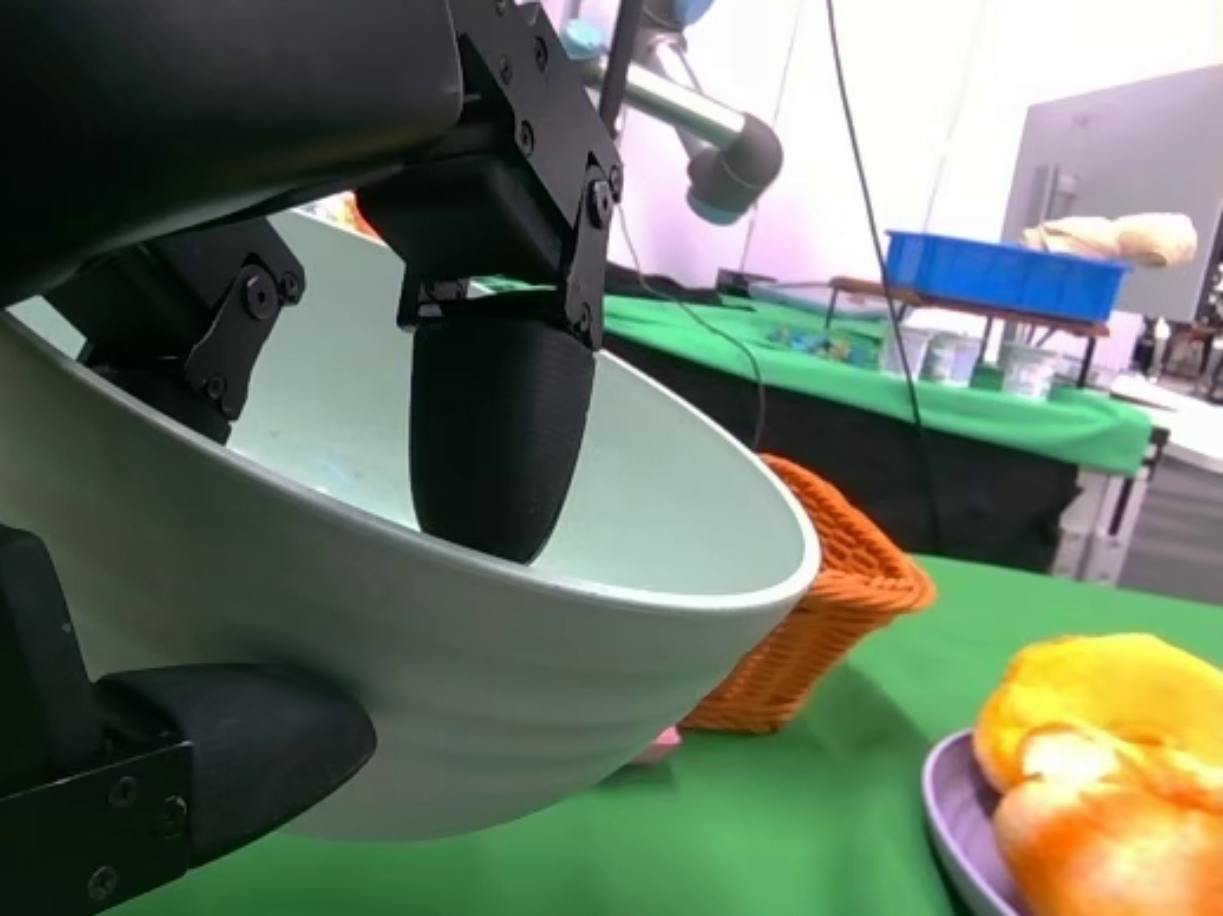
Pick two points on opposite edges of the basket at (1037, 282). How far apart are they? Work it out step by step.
Real size ≈ 7.3 cm
Edges: (998, 308), (1008, 247)
Size in pixels = √((1008 − 998)² + (308 − 247)²) = 62 px
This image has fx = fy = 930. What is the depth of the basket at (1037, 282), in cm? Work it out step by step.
Depth = focal length × real size ÷ size in pixels = 930 × 7.3 ÷ 62 = 109.5 cm
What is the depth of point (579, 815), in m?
0.336
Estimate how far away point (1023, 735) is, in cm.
34.5
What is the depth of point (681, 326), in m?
1.093
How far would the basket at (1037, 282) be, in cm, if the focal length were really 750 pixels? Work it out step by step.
Depth = focal length × real size ÷ size in pixels = 750 × 7.3 ÷ 62 = 88.3 cm
